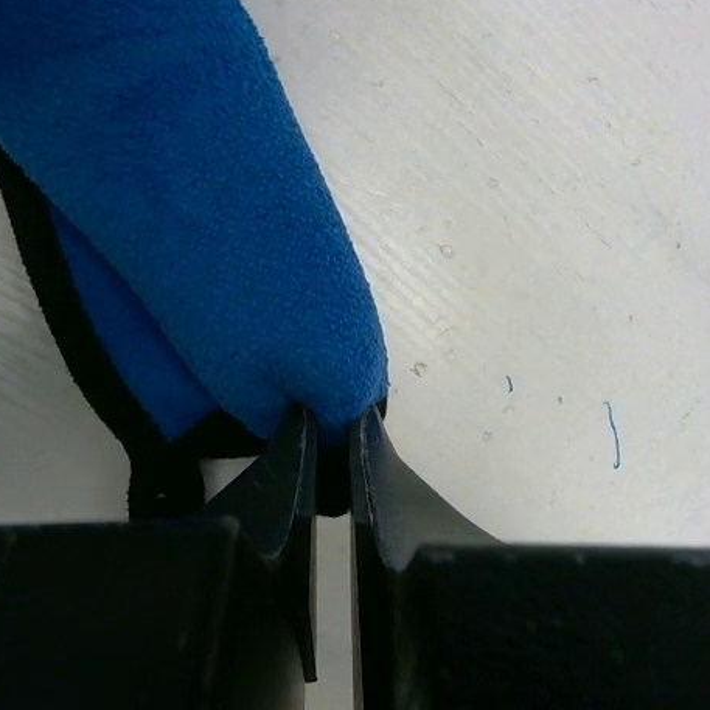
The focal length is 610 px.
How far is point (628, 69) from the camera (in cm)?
19.1
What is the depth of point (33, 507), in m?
0.155
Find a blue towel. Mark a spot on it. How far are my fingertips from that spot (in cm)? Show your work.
Where the fingertips would meet: pixel (334, 420), depth ~ 14.9 cm
Blue towel: pixel (121, 80), depth ~ 12.6 cm
Ahead = object depth - fingertip depth = 12.6 - 14.9 = -2.3 cm
Right of the fingertips ~ -4.4 cm
Down from the fingertips ~ -7.3 cm
Total distance = sqrt(ahead**2 + right**2 + down**2) = sqrt((-2.3)**2 + (-4.4)**2 + (-7.3)**2) = 8.8 cm
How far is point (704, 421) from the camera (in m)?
0.214
